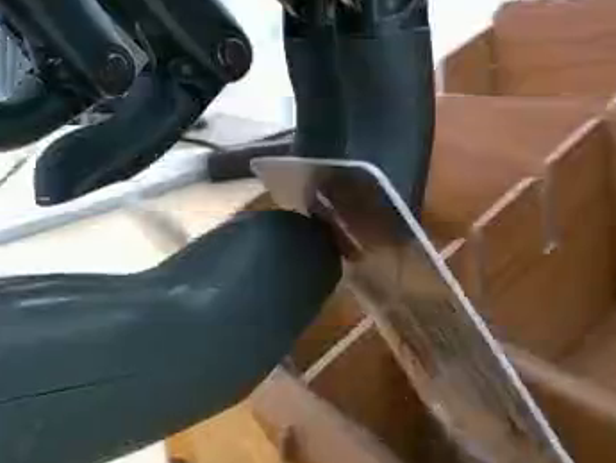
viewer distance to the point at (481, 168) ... 241 mm
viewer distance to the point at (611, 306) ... 204 mm
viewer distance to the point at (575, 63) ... 253 mm
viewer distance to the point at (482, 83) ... 285 mm
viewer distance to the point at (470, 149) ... 243 mm
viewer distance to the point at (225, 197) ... 676 mm
